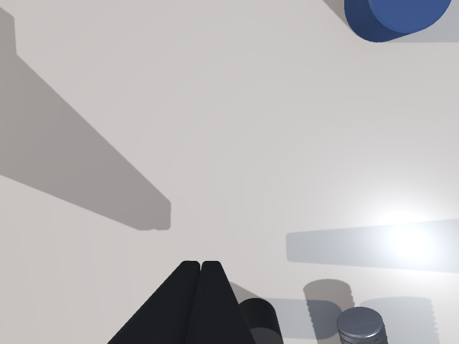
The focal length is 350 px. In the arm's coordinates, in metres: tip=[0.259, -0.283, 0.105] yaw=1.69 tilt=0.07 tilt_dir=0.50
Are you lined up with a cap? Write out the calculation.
Cap: at (262, 321)
Where the gripper would land: (204, 244)
Error right in the picture: about 0.025 m
Error up in the picture: about -0.027 m
Picture right, in the arm's axes = (cos(yaw), sin(yaw)) = (cos(1.69), sin(1.69)) = (-0.119, 0.993)
Picture up, in the arm's axes = (-sin(yaw), cos(yaw)) = (-0.993, -0.119)
Move = error right * picture right + error up * picture up = 0.025 * (-0.119, 0.993) + (-0.027) * (-0.993, -0.119) = (0.024, 0.028) m
Target = tip + move = (0.259, -0.283) + (0.024, 0.028) = (0.283, -0.255) m
Distance to move = sqrt(0.024^2 + 0.028^2) = 0.037 m
Lined up (within 0.02 m)? 0.037 >= 0.02, so no
